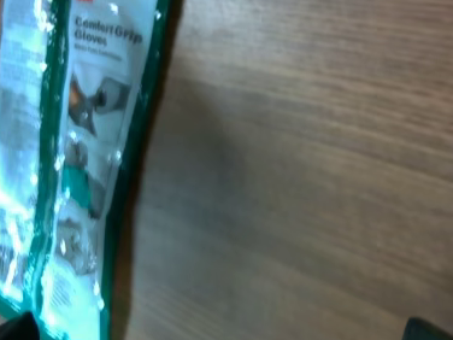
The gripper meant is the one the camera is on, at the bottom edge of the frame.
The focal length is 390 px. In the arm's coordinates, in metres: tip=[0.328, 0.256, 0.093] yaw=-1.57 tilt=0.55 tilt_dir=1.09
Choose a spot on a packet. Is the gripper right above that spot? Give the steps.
Packet: at (84, 23)
Spot straight below the gripper: (324, 233)
Gap right in the picture ~ -0.135 m
Gap up in the picture ~ 0.104 m
Picture right, in the arm's axes = (cos(yaw), sin(yaw)) = (cos(-1.57), sin(-1.57)) = (0.001, -1.000)
Picture up, in the arm's axes = (-sin(yaw), cos(yaw)) = (1.000, 0.001)
Move = gap right * picture right + gap up * picture up = -0.135 * (0.001, -1.000) + 0.104 * (1.000, 0.001) = (0.104, 0.135) m
New position = tip + move = (0.328, 0.256) + (0.104, 0.135) = (0.432, 0.391) m
Length of the move = sqrt(0.104**2 + 0.135**2) = 0.170 m
Lined up (within 0.02 m)? 0.170 >= 0.02, so no
